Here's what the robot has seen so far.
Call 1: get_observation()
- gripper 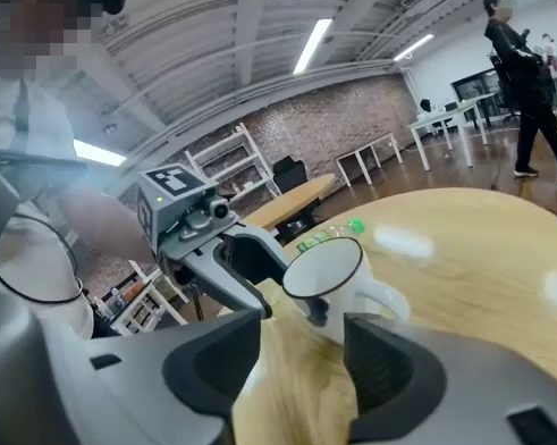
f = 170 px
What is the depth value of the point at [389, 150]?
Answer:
around 3768 millimeters
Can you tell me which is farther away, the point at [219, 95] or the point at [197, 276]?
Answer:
the point at [219, 95]
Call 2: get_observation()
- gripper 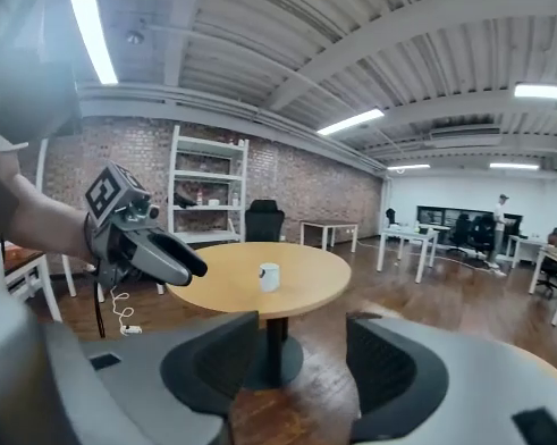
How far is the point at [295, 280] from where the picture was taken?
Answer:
around 684 millimeters
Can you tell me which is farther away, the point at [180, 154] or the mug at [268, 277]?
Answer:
the point at [180, 154]
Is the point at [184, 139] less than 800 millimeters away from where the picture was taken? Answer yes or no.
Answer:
no
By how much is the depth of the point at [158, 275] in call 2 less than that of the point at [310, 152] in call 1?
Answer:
3224 millimeters
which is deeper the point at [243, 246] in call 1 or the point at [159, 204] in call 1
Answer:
the point at [243, 246] in call 1
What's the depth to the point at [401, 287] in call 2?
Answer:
around 1885 millimeters
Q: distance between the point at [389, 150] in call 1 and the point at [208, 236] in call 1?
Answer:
around 5028 millimeters
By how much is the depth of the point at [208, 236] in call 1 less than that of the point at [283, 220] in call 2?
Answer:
1909 millimeters
